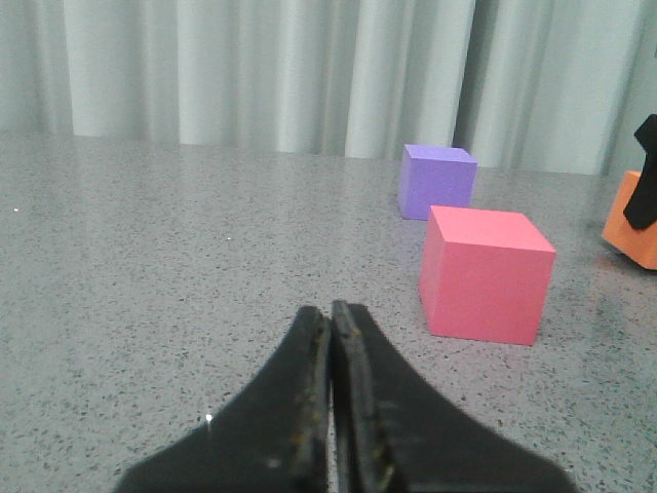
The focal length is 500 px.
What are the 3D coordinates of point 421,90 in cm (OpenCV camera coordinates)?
(12.6, -18.2, 69.3)

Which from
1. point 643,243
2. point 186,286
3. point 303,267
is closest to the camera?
point 186,286

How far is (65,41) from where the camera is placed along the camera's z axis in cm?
65.3

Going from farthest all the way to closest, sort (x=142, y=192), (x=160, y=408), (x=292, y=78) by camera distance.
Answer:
(x=292, y=78)
(x=142, y=192)
(x=160, y=408)

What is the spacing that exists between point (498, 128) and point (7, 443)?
0.647 meters

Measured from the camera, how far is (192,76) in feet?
2.170

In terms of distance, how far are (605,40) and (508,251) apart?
1.716 feet

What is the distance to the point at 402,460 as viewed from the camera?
6.0 cm

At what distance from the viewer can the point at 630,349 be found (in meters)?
0.296

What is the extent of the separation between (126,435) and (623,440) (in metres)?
0.216

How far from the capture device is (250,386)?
0.267 feet

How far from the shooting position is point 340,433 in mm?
101

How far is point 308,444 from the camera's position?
0.065 m

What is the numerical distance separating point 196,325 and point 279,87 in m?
0.452

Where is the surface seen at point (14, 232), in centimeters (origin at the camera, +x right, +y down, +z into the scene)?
(-24.0, 0.7, 38.7)

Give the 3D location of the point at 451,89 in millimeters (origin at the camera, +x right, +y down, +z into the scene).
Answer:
(162, -178, 674)

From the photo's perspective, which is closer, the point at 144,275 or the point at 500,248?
the point at 500,248

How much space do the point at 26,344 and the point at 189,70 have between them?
47.6 centimetres

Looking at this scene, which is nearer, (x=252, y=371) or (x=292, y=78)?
(x=252, y=371)

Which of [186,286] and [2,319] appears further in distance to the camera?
[186,286]

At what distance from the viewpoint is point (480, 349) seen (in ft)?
0.934

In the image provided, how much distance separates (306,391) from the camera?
0.261 ft

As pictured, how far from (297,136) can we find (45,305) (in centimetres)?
44.7
